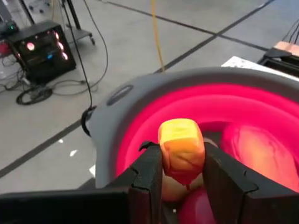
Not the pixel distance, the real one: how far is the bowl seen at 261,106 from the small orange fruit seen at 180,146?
0.5 ft
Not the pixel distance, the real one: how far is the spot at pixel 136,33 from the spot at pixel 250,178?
10.0 ft
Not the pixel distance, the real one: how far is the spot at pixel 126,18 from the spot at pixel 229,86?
11.5 ft
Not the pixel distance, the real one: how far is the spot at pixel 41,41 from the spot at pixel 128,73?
2.9 ft
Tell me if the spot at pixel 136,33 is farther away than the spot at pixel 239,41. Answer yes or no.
yes
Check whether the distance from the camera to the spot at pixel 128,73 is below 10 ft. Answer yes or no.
yes
